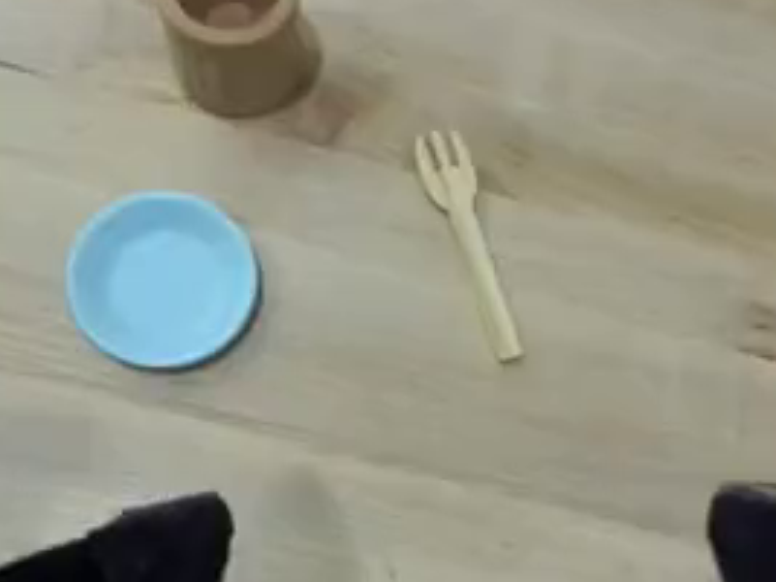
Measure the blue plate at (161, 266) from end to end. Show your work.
Real size ≈ 7.8 cm
Opposite edges: (68, 280), (257, 280)
Size in pixels = 257 − 68 = 189 px
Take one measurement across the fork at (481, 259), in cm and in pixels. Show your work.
Real size ≈ 11.3 cm
Opposite edges: (431, 131), (520, 356)
Size in pixels = √((520 − 431)² + (356 − 131)²) = 242 px
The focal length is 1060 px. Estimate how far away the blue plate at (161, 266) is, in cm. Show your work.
Depth = focal length × real size / size in pixels = 1060 × 7.8 / 189 = 43.7 cm
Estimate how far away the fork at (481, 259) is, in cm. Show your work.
Depth = focal length × real size / size in pixels = 1060 × 11.3 / 242 = 49.5 cm
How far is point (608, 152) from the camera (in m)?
0.503
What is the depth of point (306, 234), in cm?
47.4
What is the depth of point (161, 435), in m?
0.447
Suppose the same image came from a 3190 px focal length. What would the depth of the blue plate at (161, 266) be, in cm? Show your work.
Depth = focal length × real size / size in pixels = 3190 × 7.8 / 189 = 131.7 cm
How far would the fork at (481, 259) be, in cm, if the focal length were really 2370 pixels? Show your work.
Depth = focal length × real size / size in pixels = 2370 × 11.3 / 242 = 110.7 cm
